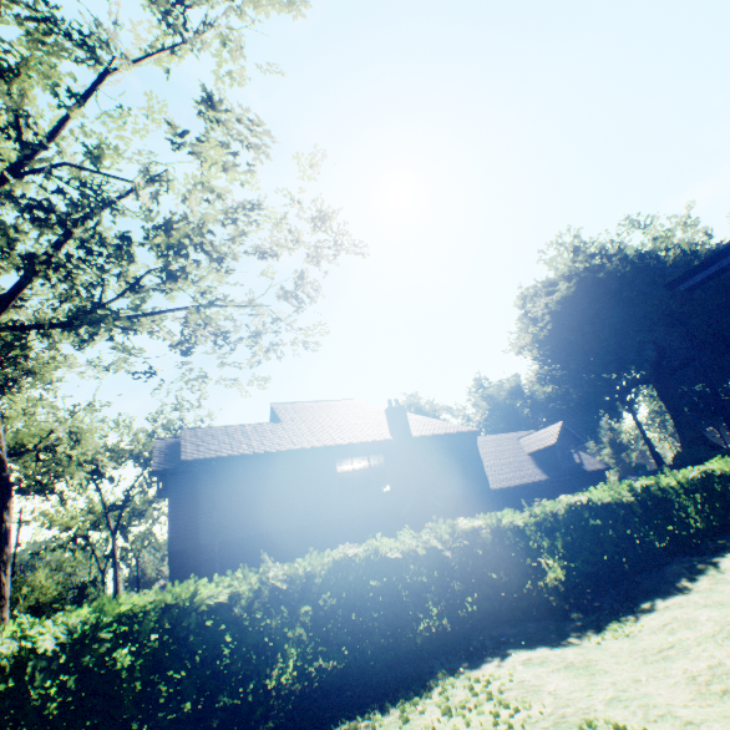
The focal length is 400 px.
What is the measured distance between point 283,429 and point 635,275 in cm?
4324

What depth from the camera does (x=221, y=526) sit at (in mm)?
16823

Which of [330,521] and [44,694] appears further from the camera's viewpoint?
[330,521]

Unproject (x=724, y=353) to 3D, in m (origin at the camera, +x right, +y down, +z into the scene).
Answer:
(42.19, -1.31, 45.54)

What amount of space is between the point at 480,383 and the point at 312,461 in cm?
6255

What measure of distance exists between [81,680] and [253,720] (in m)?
2.91

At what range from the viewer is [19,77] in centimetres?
680

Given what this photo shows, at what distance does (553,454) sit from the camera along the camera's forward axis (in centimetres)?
2619

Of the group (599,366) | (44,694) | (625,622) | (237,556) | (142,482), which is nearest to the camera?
(44,694)

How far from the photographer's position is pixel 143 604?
716 centimetres

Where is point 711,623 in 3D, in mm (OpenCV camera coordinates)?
(6136, 4578, 6844)

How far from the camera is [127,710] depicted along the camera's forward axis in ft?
21.1

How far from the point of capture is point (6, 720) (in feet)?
19.9

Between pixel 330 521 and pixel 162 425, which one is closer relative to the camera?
pixel 330 521

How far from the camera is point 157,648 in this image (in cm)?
698

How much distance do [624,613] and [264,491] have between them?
13913 millimetres

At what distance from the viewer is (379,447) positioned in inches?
833

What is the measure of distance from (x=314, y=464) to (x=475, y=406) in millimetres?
64521

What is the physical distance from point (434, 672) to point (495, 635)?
7.30 feet

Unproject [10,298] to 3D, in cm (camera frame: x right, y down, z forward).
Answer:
(-730, -136, 845)

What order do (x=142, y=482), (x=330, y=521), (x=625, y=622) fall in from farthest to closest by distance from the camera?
1. (x=142, y=482)
2. (x=330, y=521)
3. (x=625, y=622)

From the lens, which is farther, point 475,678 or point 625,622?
point 625,622

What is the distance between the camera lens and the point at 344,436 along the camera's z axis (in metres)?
21.1
